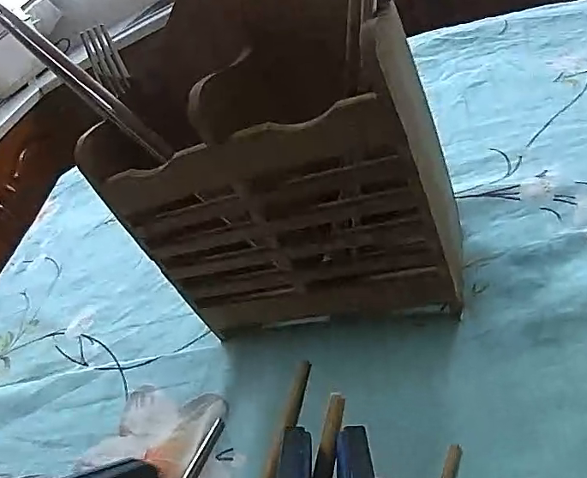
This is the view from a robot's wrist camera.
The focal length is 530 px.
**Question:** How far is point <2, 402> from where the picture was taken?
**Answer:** Approximately 0.334 m.

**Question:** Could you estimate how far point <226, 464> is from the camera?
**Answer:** Approximately 0.220 m.

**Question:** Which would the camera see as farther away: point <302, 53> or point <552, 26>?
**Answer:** Point <552, 26>.

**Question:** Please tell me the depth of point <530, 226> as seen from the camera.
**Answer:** Approximately 0.245 m.

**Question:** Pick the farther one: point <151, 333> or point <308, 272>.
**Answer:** Point <151, 333>.

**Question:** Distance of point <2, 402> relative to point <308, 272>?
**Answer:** Approximately 0.266 m.

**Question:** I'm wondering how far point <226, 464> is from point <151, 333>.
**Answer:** Approximately 0.119 m.

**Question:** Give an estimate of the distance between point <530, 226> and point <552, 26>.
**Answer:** Approximately 0.265 m.

